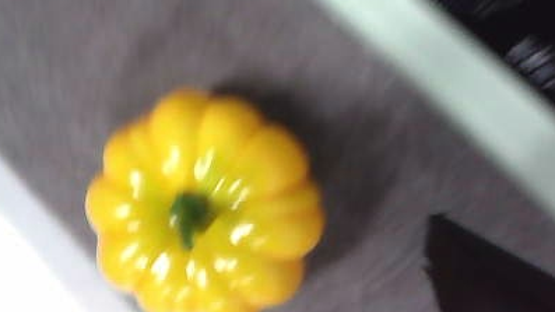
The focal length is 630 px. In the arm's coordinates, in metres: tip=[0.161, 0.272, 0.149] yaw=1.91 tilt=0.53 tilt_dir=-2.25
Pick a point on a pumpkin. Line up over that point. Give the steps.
Pumpkin: pixel (203, 207)
Going straight down, the gripper lands at: (273, 196)
Error right in the picture ≈ -0.023 m
Error up in the picture ≈ -0.005 m
Picture right, in the arm's axes = (cos(yaw), sin(yaw)) = (cos(1.91), sin(1.91)) = (-0.333, 0.943)
Picture up, in the arm's axes = (-sin(yaw), cos(yaw)) = (-0.943, -0.333)
Move = error right · picture right + error up · picture up = -0.023 · (-0.333, 0.943) + (-0.005) · (-0.943, -0.333) = (0.012, -0.020) m
New position = tip + move = (0.161, 0.272) + (0.012, -0.020) = (0.173, 0.252) m
Length of the move = √(0.012² + (-0.020)²) = 0.023 m
Lined up to begin with (within 0.02 m)? 0.023 ≥ 0.02, so no
